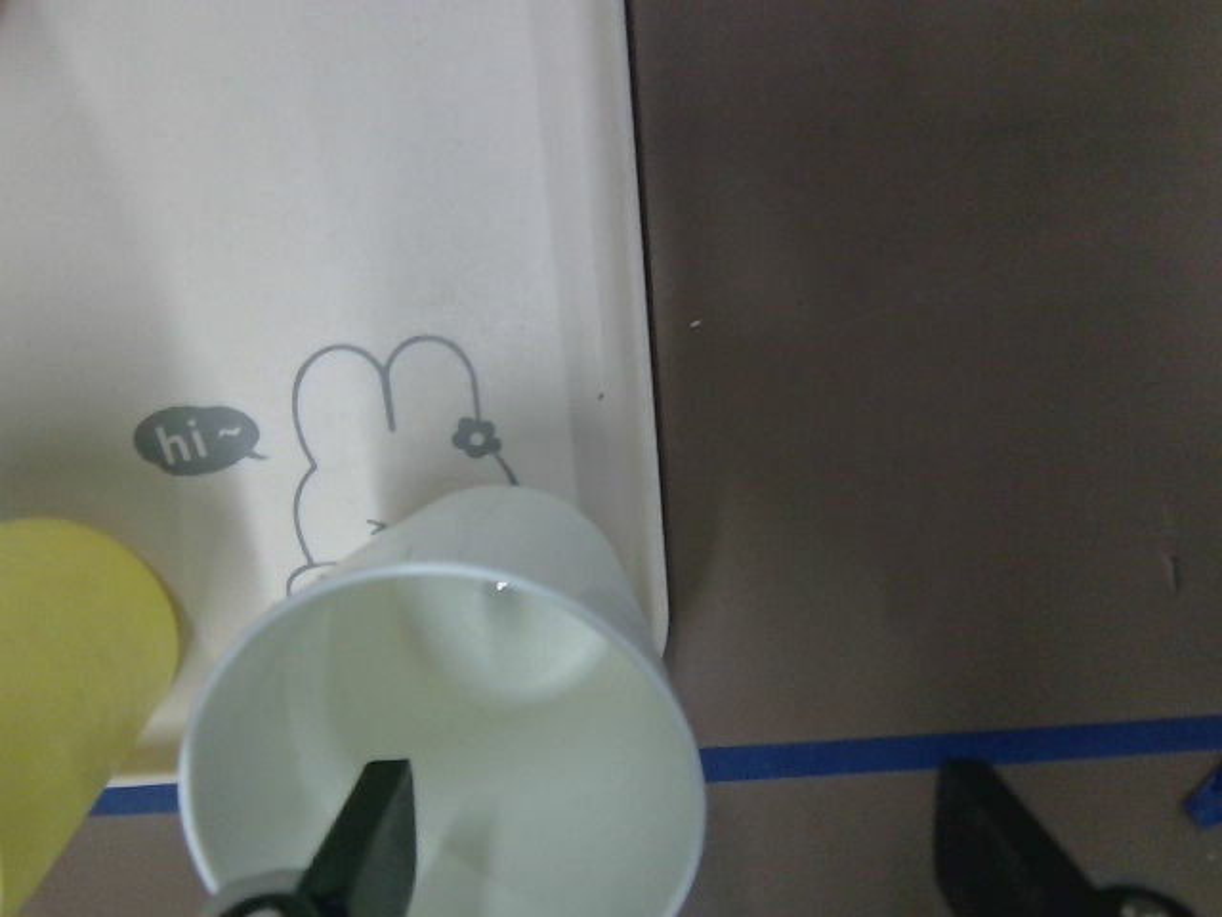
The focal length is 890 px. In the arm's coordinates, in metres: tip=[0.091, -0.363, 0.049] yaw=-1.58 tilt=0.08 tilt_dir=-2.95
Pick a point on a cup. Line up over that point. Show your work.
Cup: at (478, 648)
Where the gripper would land: (684, 779)
Offset right in the picture ≈ -0.045 m
Offset up in the picture ≈ 0.004 m
Picture right, in the arm's axes = (cos(yaw), sin(yaw)) = (cos(-1.58), sin(-1.58)) = (-0.009, -1.000)
Picture up, in the arm's axes = (-sin(yaw), cos(yaw)) = (1.000, -0.009)
Move = offset right · picture right + offset up · picture up = -0.045 · (-0.009, -1.000) + 0.004 · (1.000, -0.009) = (0.004, 0.045) m
Goal = tip + move = (0.091, -0.363) + (0.004, 0.045) = (0.095, -0.318) m
Distance to move = √(0.004² + 0.045²) = 0.045 m
Already lined up (within 0.02 m)? 0.045 ≥ 0.02, so no
